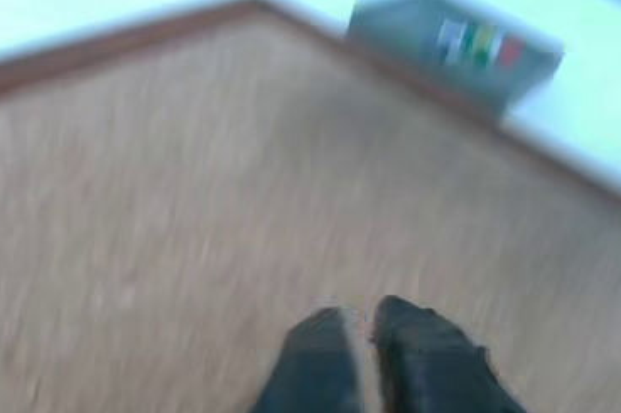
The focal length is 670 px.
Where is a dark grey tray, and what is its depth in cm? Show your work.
Position in the image: (421, 27)
Endpoints: (369, 0), (538, 85)
Span in pixels = sqrt((538 - 369)^2 + (85 - 0)^2) = 189 px
Actual span ≈ 9.6 cm
Distance from the camera = focal length * actual span / span in pixels = 670 * 9.6 / 189 = 34.0 cm
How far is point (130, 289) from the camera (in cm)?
15.4
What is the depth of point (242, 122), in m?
0.222
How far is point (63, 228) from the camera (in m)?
0.162
